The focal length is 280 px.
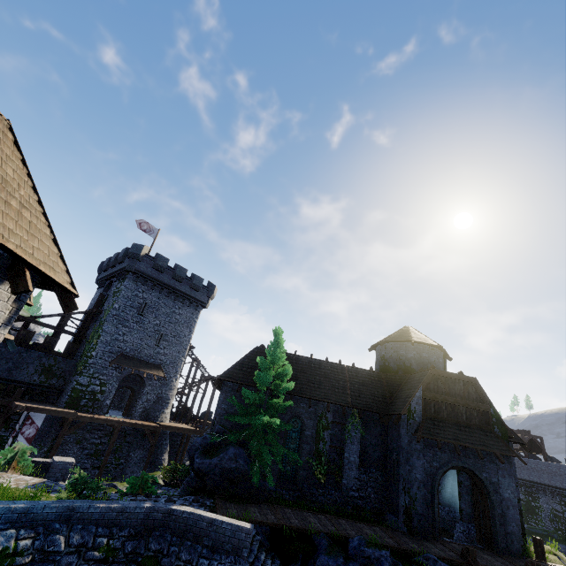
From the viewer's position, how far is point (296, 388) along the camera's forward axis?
20.2 m

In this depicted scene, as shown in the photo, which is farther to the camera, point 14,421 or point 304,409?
point 14,421

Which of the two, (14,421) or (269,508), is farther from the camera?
(14,421)

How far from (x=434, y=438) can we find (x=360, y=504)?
634 centimetres

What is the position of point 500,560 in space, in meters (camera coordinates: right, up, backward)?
(10.72, -13.69, -13.97)

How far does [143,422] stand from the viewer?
28.3 m

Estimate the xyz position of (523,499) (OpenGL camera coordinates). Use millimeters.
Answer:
(32771, -29512, -38625)

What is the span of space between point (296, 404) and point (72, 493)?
512 inches

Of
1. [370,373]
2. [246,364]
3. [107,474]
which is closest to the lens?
[246,364]

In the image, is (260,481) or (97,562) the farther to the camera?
(260,481)

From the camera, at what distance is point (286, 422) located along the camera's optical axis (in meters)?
19.5

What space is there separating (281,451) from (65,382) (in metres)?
23.1

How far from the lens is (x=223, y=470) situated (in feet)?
48.6

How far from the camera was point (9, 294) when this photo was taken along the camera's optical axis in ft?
19.0

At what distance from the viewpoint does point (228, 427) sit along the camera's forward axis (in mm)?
19031

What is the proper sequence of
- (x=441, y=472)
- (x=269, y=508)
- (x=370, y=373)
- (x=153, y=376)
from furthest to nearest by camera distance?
(x=153, y=376) > (x=370, y=373) > (x=441, y=472) > (x=269, y=508)

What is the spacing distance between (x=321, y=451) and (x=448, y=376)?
978 cm

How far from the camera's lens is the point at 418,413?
57.7 feet

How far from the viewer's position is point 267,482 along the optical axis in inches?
610

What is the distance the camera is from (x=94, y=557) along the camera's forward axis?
8.25 meters

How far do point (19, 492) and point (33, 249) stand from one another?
10341mm

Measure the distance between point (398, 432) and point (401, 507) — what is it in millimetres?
3893

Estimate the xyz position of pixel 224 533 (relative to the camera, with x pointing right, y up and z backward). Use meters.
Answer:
(-2.01, -8.58, -9.69)
